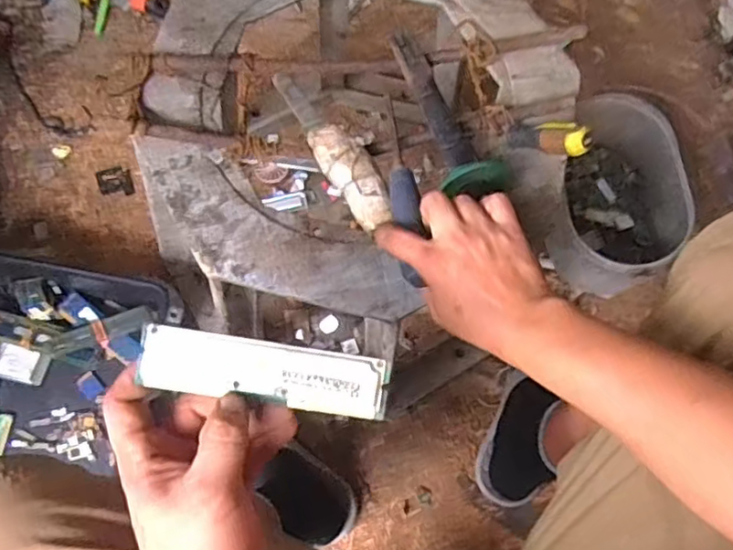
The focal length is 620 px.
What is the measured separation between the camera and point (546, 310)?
406mm

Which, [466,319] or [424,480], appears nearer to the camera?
[466,319]

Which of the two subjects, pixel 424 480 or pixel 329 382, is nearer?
pixel 329 382

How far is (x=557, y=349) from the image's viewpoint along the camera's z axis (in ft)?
1.280

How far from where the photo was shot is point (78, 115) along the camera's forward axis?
959 millimetres

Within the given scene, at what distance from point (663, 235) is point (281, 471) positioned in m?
0.621

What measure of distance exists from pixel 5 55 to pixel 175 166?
636mm

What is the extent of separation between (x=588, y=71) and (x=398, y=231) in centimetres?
70.5

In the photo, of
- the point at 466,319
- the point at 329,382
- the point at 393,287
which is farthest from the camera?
the point at 393,287

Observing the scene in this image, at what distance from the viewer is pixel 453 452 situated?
826 mm

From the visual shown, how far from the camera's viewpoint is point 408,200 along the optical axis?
1.688 ft

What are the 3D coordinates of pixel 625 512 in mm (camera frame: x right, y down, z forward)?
(156, 143, 375)

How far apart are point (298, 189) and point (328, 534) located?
47.8cm

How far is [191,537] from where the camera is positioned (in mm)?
286

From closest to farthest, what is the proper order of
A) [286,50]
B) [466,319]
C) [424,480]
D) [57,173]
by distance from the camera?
[466,319] < [424,480] < [57,173] < [286,50]

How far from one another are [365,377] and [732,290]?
25.6 centimetres

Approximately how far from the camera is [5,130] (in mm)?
937

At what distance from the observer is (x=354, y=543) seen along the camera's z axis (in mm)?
790

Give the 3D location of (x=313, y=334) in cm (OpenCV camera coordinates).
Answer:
(-7.5, 8.4, 87.1)

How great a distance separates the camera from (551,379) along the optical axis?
396 millimetres

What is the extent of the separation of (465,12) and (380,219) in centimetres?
24.4

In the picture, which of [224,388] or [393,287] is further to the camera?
[393,287]

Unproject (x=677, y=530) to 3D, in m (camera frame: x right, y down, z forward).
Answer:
(0.184, 0.151, 0.367)
